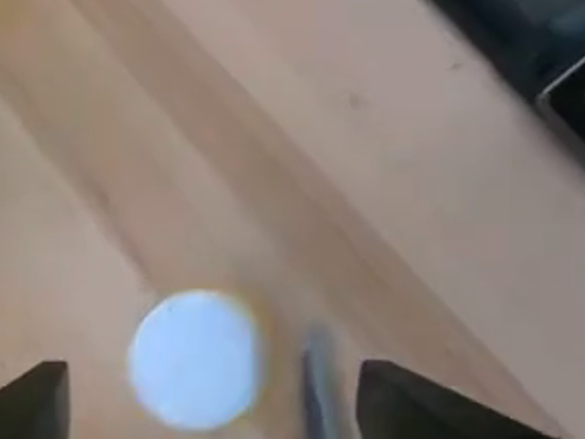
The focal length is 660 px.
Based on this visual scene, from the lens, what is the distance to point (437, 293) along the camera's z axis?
23.2 cm

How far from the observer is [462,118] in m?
0.245

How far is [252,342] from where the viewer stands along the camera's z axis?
0.127 m

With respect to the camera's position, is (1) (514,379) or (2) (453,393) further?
(1) (514,379)

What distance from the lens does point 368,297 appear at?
229 mm

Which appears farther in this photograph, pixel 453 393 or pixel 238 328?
pixel 238 328

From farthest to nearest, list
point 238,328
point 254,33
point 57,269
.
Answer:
point 254,33, point 57,269, point 238,328

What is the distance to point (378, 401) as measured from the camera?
101 millimetres

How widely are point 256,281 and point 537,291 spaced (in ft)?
0.300

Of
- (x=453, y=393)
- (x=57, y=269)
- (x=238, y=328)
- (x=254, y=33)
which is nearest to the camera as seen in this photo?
(x=453, y=393)

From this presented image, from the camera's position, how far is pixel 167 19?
0.801 feet

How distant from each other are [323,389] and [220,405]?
0.103 metres

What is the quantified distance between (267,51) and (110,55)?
5.7 cm

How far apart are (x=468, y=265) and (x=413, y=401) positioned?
149mm

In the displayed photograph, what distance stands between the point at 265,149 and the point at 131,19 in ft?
0.231

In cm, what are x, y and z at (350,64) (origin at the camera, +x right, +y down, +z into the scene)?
(1.9, -5.4, 24.6)

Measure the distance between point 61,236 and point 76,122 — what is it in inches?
1.67

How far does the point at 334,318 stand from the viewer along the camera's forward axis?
0.745 ft

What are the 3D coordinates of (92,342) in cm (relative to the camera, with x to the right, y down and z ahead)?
(-6.9, 4.2, 21.8)

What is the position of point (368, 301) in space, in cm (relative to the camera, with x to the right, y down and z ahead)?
(2.4, 2.8, 22.9)

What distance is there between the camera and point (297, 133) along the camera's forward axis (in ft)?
0.784

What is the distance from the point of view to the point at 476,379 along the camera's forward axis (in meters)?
0.227

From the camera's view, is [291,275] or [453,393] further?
[291,275]
